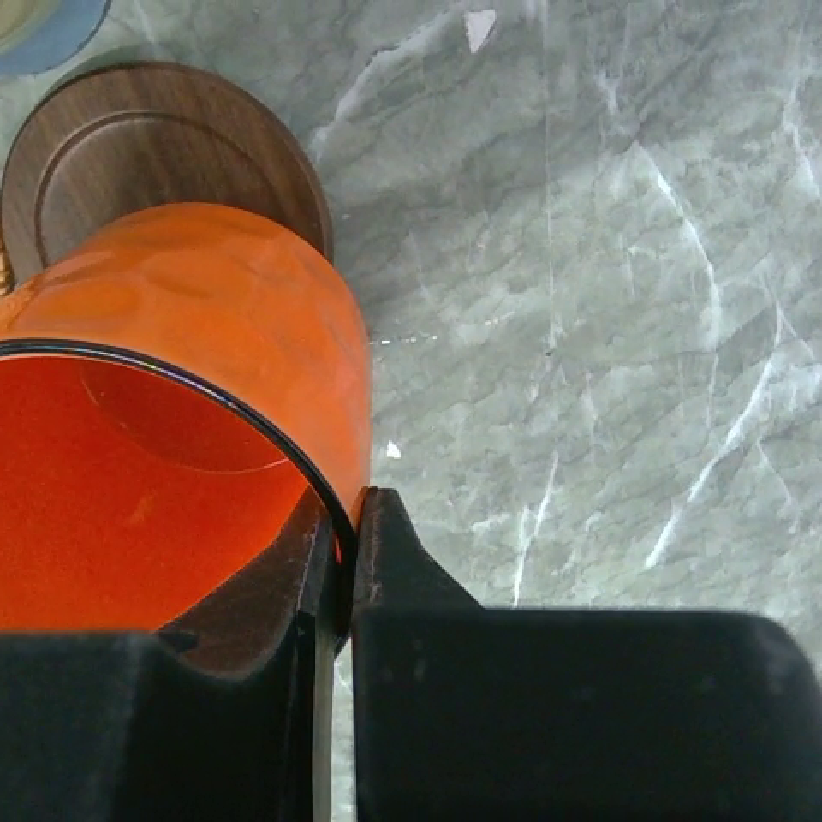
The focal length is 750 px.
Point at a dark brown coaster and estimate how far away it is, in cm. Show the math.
Pixel: (148, 136)
Edges: (3, 177), (304, 155)
Apparent span = √((304 − 3)² + (177 − 155)²) = 302 px
Physical span ≈ 8.1 cm
Distance from the camera = focal length × physical span / apparent span = 750 × 8.1 / 302 = 20.1 cm
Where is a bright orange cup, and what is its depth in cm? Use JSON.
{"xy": [93, 458], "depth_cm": 17.8}
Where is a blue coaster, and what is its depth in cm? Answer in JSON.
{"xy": [53, 43], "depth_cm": 18.5}
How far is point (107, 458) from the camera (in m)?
0.18
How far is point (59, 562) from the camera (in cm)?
16.1
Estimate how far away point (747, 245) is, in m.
0.20
